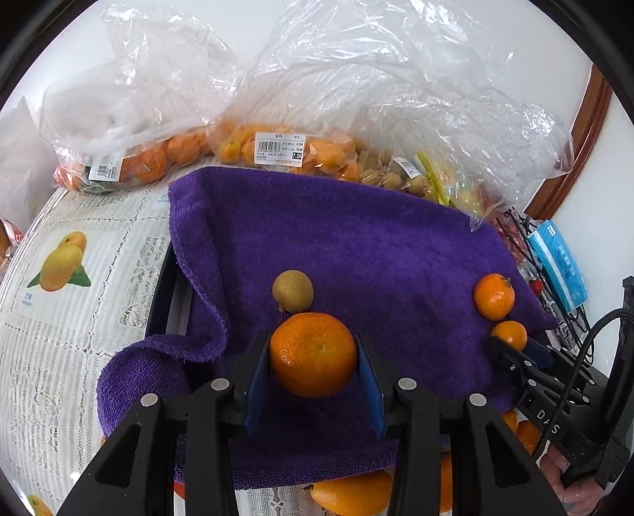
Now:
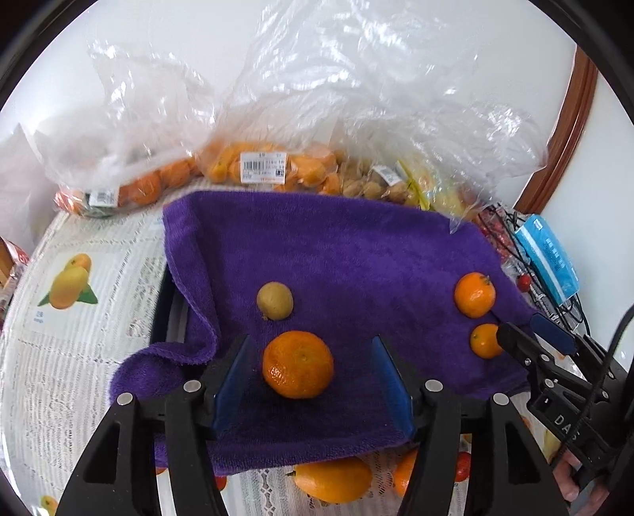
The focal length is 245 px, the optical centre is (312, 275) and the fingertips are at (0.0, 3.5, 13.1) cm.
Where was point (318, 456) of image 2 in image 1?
[346, 470]
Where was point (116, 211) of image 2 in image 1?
[117, 187]
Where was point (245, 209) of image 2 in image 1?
[261, 189]
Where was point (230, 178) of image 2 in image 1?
[242, 158]
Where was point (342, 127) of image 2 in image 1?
[366, 113]
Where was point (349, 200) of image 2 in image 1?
[371, 189]
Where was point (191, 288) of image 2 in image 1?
[198, 272]
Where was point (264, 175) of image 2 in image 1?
[280, 157]
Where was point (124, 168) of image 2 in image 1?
[130, 137]
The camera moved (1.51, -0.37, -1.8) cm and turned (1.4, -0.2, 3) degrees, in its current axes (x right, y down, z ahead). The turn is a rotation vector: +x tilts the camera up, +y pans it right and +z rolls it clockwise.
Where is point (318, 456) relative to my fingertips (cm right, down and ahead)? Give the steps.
Match in image 1: (346, 470)
Lens distortion: too large to triangulate
Depth ≈ 9.3 cm
Right of the camera ≈ 0.3 cm
Down from the camera ≈ 8.6 cm
From the fingertips = (right, down, depth) − fingertips = (0.3, 8.6, 9.3) − (0.0, 3.5, 13.1) = (0.3, 5.1, -3.8) cm
Between the fingers? no
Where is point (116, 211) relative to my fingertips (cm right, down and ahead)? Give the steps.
Match in image 1: (117, 187)
Lens distortion: too large to triangulate
Depth ≈ 19.8 cm
Right of the camera ≈ -21.6 cm
Down from the camera ≈ -7.0 cm
From the fingertips = (right, down, depth) − fingertips = (-21.6, -7.0, 19.8) − (0.0, 3.5, 13.1) = (-21.6, -10.5, 6.7) cm
Between the fingers? no
